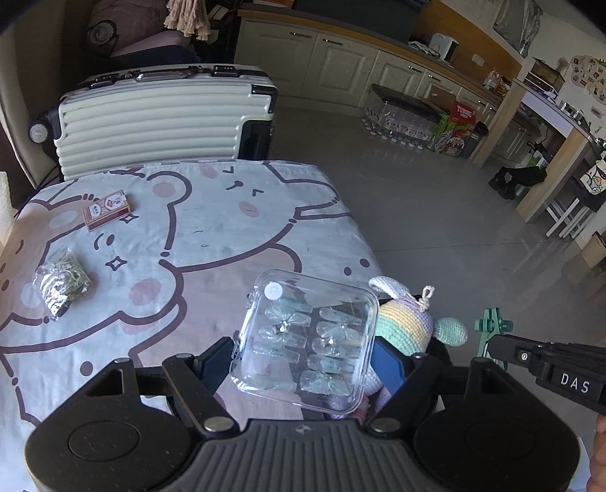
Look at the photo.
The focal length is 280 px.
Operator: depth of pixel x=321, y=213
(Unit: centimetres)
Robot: It's about 53.6cm away.
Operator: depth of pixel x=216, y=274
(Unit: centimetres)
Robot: It's about 39.8cm away.
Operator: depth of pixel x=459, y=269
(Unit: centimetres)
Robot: It's about 83.1cm away.
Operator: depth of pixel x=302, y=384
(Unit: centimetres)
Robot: It's about 13.1cm away.
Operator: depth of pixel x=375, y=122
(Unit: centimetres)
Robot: It's about 125.7cm away.
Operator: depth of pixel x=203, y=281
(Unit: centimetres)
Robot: It's about 38.6cm away.
